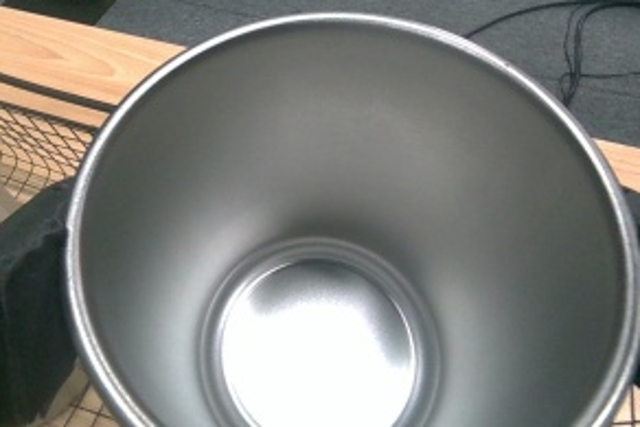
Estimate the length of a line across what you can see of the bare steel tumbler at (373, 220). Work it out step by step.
True span ≈ 8.0 cm
Edge pixels: (69, 220), (630, 220)
Apparent span = 630 − 69 = 561 px
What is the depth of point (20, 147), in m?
0.32
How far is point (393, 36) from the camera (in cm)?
8.5
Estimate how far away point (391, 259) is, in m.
0.11
